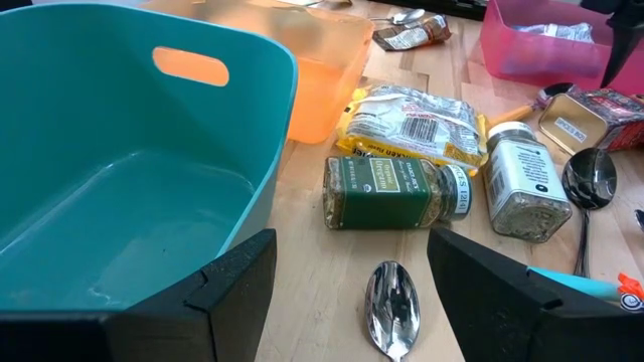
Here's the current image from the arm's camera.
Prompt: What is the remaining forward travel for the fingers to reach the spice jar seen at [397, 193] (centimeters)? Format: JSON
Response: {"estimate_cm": 11.7}

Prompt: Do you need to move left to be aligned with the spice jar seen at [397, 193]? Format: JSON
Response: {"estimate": false}

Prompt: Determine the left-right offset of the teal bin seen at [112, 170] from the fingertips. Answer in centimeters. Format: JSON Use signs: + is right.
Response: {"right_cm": -19.0}

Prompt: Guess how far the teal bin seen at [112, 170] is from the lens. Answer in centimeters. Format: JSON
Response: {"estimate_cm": 27.2}

